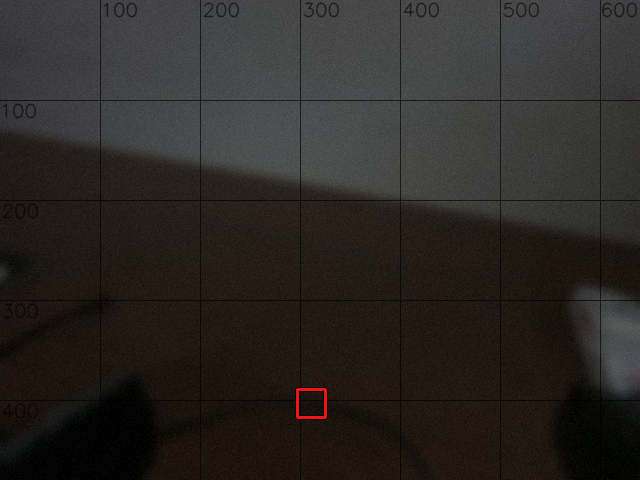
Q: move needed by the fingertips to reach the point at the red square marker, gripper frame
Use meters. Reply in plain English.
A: Go 0.034 metres to the left, 0.159 metres down and 0.155 metres forward.
